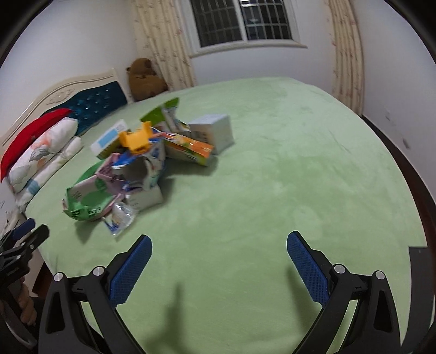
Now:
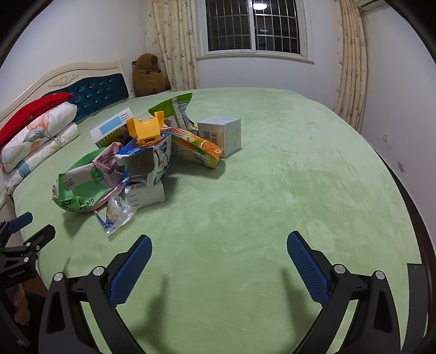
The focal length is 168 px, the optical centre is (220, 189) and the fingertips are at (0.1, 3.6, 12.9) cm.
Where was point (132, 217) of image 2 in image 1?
[135, 219]
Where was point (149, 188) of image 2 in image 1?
[147, 191]
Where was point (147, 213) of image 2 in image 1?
[148, 214]
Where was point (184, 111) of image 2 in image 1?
[174, 115]
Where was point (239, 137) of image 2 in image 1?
[231, 132]
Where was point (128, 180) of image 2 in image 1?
[128, 187]
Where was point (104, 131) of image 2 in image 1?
[103, 144]
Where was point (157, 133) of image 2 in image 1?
[146, 142]
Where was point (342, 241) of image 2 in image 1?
[330, 227]
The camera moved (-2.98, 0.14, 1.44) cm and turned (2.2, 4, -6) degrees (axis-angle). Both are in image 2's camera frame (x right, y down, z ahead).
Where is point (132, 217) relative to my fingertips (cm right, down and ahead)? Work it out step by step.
In image 1: (135, 219)
Lens distortion: too large to triangulate
Depth ≈ 19.5 cm
Right of the camera ≈ -11.4 cm
Down from the camera ≈ 3.7 cm
Offset = (right, down, depth) − fingertips = (-11.4, 3.7, 19.5) − (0.1, 3.6, 12.9) = (-11.5, 0.1, 6.6) cm
If I closed now, would that point be between the fingertips? no
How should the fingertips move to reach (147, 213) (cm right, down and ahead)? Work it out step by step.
In image 1: (148, 214)
Lens distortion: too large to triangulate
Depth ≈ 20.0 cm
Right of the camera ≈ -9.4 cm
Down from the camera ≈ 3.0 cm
Offset = (right, down, depth) − fingertips = (-9.4, 3.0, 20.0) − (0.1, 3.6, 12.9) = (-9.5, -0.6, 7.1) cm
If I closed now, would that point be between the fingertips? no
